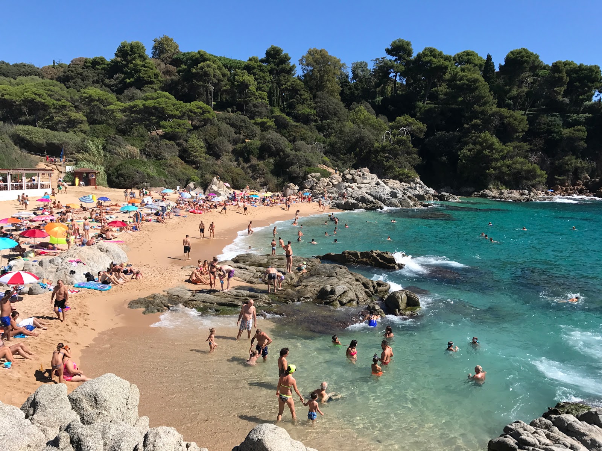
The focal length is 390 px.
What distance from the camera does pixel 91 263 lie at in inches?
583

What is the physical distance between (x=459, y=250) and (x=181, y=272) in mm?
16785

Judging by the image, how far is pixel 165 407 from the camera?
7812mm

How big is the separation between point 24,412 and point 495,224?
36326 mm

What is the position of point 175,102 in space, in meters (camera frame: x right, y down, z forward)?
(-16.74, -16.34, 51.75)

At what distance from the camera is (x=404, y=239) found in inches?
1068

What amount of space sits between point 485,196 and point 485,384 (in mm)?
51280

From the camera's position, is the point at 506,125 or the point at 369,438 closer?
the point at 369,438

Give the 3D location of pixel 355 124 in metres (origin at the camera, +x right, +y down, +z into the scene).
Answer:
(8.67, -16.05, 61.59)

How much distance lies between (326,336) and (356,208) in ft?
102

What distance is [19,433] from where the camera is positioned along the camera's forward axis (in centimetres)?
446

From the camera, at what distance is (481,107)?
56875mm

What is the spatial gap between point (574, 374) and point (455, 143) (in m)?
54.3

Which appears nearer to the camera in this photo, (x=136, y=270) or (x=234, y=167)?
(x=136, y=270)

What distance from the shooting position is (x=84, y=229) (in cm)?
2117

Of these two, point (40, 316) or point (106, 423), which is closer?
point (106, 423)

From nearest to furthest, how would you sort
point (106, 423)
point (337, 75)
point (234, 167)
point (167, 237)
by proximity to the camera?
point (106, 423) → point (167, 237) → point (234, 167) → point (337, 75)

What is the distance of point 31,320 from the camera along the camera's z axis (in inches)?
403

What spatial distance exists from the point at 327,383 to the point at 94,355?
576 cm

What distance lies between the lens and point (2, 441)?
4.25 metres

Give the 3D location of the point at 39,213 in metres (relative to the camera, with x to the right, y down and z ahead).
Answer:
(-16.62, -0.78, 24.72)

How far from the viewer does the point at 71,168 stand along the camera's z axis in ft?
126

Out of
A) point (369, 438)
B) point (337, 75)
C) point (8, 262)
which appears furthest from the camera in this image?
point (337, 75)
